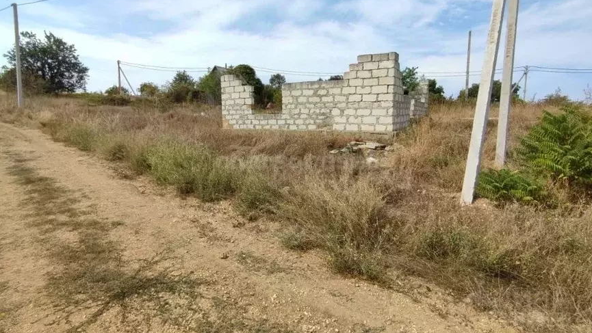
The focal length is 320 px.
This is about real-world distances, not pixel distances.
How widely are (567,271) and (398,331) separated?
4.55 feet

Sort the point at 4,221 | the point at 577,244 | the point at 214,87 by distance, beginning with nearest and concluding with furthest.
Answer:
the point at 577,244, the point at 4,221, the point at 214,87

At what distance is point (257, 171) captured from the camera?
4.77 meters

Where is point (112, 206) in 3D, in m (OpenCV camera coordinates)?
(-2.47, 0.54, 4.27)

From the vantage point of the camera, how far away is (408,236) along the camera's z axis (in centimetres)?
296

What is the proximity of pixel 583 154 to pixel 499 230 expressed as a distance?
5.47 feet

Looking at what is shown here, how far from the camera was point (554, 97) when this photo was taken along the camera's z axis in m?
12.4

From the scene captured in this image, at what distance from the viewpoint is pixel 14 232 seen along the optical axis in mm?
3378

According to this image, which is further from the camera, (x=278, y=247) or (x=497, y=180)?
(x=497, y=180)

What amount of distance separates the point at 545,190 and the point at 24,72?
34533mm

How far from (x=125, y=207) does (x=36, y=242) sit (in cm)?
116

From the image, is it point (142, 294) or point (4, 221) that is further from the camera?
point (4, 221)

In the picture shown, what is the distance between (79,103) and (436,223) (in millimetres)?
23004

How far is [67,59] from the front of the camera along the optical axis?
30.5 metres

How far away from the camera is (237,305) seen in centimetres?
223

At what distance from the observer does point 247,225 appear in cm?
375

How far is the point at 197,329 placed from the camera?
1979 millimetres

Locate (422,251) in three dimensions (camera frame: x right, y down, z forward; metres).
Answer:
(1.10, 0.74, 2.78)

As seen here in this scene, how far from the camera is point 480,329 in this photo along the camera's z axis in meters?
2.02

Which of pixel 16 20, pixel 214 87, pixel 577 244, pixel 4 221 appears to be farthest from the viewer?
pixel 214 87

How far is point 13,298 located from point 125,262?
0.74 metres

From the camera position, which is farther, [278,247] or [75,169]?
[75,169]

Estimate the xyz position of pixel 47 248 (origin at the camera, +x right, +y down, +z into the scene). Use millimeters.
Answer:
(-2370, 782, 3033)
